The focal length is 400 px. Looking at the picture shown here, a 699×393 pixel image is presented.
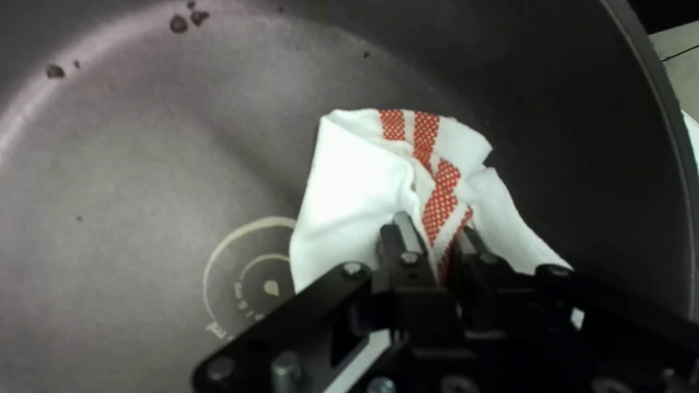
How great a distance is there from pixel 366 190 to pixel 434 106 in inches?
1.94

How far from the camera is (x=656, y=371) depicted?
100mm

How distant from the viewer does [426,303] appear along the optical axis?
0.098 meters

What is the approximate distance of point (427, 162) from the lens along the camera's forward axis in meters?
0.160

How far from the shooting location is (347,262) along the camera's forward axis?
12.1 centimetres

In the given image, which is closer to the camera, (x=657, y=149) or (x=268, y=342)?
(x=268, y=342)

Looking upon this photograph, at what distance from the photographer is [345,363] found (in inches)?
4.57

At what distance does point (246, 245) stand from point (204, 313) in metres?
0.034

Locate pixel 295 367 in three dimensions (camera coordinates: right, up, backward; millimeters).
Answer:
(-11, -36, -85)

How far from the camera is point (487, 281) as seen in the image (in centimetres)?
11.9

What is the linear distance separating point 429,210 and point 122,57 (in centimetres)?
13.3

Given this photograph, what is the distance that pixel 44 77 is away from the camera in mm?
150

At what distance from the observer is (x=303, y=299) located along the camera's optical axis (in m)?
0.105

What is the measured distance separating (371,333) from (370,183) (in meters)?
0.059

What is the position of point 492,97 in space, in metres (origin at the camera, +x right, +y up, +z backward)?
(0.059, 0.041, -0.166)

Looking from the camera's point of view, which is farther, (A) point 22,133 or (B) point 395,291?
(A) point 22,133

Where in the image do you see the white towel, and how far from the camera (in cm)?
(349,191), 16.0 cm

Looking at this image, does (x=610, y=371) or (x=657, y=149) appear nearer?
(x=610, y=371)
